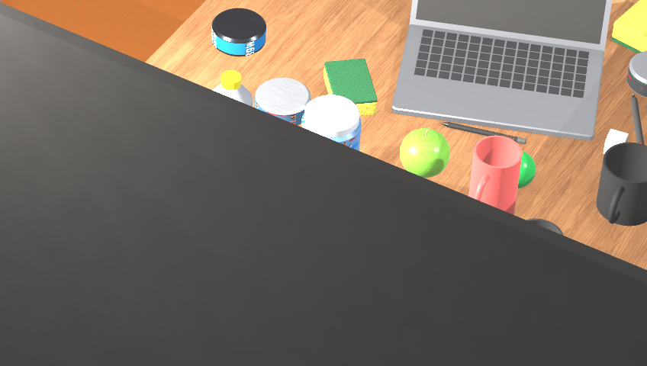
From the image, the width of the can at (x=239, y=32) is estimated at 0.08 m.
